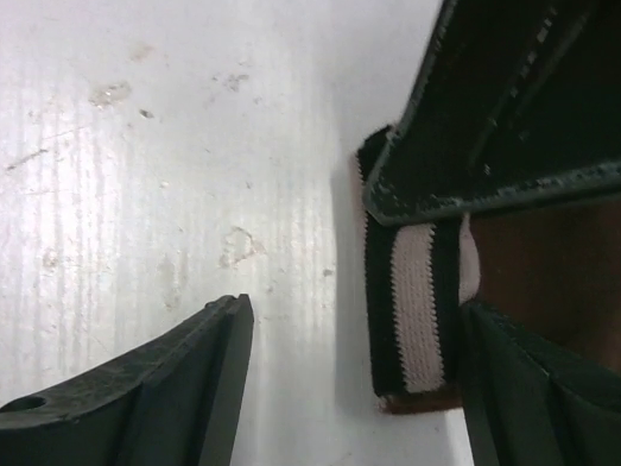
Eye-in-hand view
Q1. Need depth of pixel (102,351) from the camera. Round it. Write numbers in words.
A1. fifteen centimetres

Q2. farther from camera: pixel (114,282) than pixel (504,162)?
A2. yes

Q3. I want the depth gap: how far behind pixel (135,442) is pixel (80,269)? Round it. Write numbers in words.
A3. seven centimetres

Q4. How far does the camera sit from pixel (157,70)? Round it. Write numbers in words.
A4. sixteen centimetres

